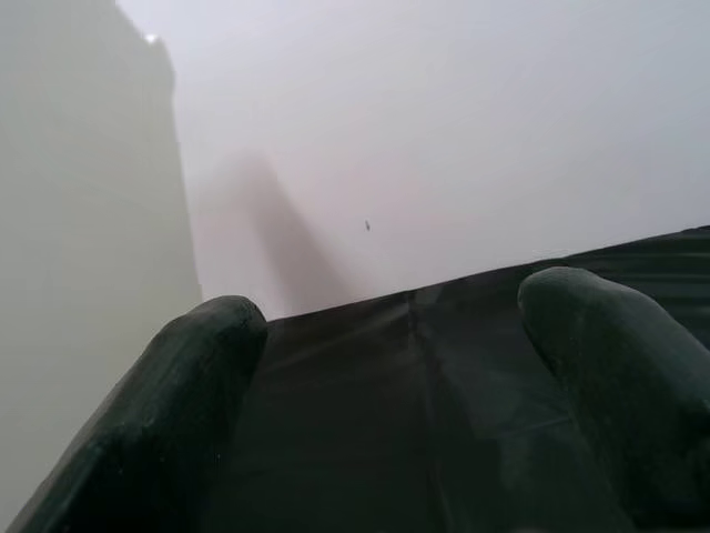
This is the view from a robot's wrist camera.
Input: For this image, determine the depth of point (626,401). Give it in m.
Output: 0.066 m
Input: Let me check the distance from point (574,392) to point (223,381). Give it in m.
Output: 0.063 m
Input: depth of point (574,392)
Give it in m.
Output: 0.080 m
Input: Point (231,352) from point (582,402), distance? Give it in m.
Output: 0.063 m
